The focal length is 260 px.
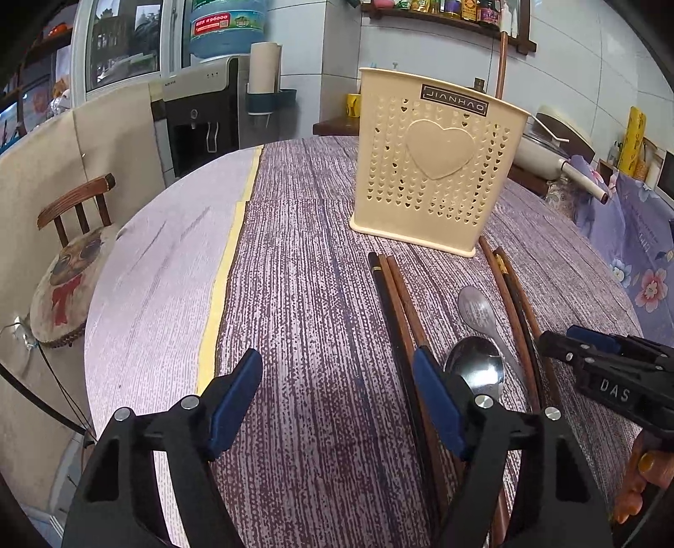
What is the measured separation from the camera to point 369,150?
19.1 centimetres

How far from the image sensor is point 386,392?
134 millimetres

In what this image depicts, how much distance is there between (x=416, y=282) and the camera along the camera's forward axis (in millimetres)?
200

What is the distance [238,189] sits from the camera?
307 millimetres

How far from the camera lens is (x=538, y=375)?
0.135m

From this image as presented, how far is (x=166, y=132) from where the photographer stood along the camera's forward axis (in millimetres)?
641

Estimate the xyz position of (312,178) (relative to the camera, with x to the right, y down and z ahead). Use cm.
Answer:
(-3.6, -14.6, 33.9)

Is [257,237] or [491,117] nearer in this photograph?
[491,117]

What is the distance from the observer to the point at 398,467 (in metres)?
0.103

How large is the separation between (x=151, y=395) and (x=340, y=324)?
0.432 feet

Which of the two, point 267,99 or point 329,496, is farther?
point 267,99

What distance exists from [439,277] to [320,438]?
15.6 centimetres

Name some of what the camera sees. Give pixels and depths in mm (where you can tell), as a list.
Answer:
- water dispenser (202, 118)
- clear plastic spoon (475, 312)
- metal spoon (475, 371): 123 mm
- cream perforated utensil holder (437, 169): 185 mm
- wooden chair (76, 200)

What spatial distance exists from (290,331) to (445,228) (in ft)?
0.547

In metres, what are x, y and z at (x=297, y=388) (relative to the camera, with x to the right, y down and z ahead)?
(-0.022, 0.058, 0.133)

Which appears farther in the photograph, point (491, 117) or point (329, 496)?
point (491, 117)

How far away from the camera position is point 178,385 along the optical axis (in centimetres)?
12.4

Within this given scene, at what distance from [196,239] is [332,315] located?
0.158 metres
